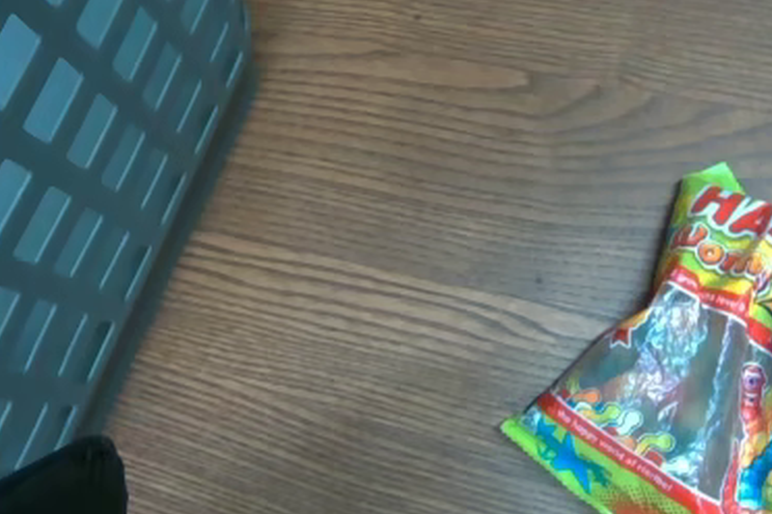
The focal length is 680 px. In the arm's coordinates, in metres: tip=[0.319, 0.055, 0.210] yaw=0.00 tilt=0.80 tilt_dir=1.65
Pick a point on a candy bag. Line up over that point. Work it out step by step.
Candy bag: pixel (681, 430)
Going straight down, the gripper lands at: (505, 475)
Gap right in the picture ≈ 0.071 m
Gap up in the picture ≈ 0.018 m
Picture right, in the arm's axes = (cos(yaw), sin(yaw)) = (cos(0.00), sin(0.00)) = (1.000, 0.000)
Picture up, in the arm's axes = (-sin(yaw), cos(yaw)) = (0.000, 1.000)
Move = gap right * picture right + gap up * picture up = 0.071 * (1.000, 0.000) + 0.018 * (0.000, 1.000) = (0.071, 0.018) m
Target = tip + move = (0.319, 0.055) + (0.071, 0.018) = (0.390, 0.073) m
Length of the move = sqrt(0.071^2 + 0.018^2) = 0.073 m
Lined up to begin with (within 0.02 m)? 0.073 >= 0.02, so no
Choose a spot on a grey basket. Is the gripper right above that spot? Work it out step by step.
Grey basket: pixel (25, 25)
Going straight down, the gripper lands at: (505, 475)
Gap right in the picture ≈ -0.136 m
Gap up in the picture ≈ 0.123 m
Picture right, in the arm's axes = (cos(yaw), sin(yaw)) = (cos(0.00), sin(0.00)) = (1.000, 0.000)
Picture up, in the arm's axes = (-sin(yaw), cos(yaw)) = (0.000, 1.000)
Move = gap right * picture right + gap up * picture up = -0.136 * (1.000, 0.000) + 0.123 * (0.000, 1.000) = (-0.136, 0.123) m
Target = tip + move = (0.319, 0.055) + (-0.136, 0.123) = (0.183, 0.178) m
Length of the move = sqrt((-0.136)^2 + 0.123^2) = 0.183 m
Lined up (within 0.02 m)? 0.183 >= 0.02, so no
